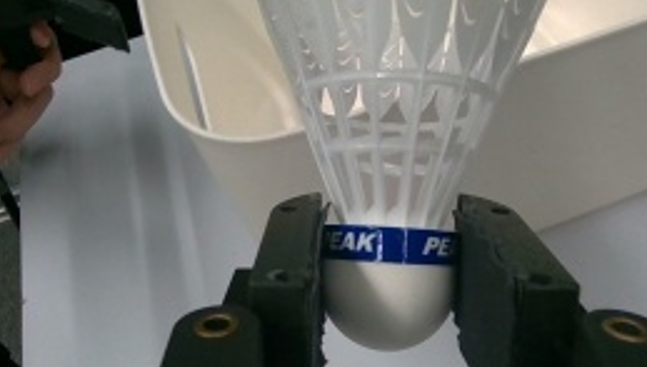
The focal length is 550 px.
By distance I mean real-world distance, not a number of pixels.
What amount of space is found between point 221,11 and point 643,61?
21.4cm

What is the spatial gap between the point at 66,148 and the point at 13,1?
13.3 centimetres

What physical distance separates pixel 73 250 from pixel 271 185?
0.671 ft

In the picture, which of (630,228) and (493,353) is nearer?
(493,353)

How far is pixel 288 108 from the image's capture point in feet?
1.18

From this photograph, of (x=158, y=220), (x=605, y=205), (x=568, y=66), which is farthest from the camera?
(x=158, y=220)

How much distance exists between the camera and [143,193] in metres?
0.35

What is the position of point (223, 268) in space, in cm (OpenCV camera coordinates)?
(-5.7, 4.8, 30.9)

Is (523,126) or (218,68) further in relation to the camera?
(218,68)

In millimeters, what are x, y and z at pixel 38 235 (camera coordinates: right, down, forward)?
(-178, 33, 342)

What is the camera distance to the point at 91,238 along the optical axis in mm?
335

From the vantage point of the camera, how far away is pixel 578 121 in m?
0.20

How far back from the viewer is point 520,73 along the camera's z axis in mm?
170

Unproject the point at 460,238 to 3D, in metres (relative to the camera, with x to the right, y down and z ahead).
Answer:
(0.022, 0.009, 0.087)

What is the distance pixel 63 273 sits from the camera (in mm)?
325

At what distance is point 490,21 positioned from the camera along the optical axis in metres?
0.07

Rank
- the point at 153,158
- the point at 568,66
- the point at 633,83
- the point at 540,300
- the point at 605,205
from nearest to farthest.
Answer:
the point at 540,300, the point at 568,66, the point at 633,83, the point at 605,205, the point at 153,158

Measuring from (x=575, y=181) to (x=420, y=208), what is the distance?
0.19 meters

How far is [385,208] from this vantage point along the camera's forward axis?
80 mm

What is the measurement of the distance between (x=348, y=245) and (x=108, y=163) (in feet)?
1.05

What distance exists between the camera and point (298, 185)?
0.18 meters

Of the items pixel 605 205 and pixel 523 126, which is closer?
pixel 523 126

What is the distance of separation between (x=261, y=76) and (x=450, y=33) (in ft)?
0.95
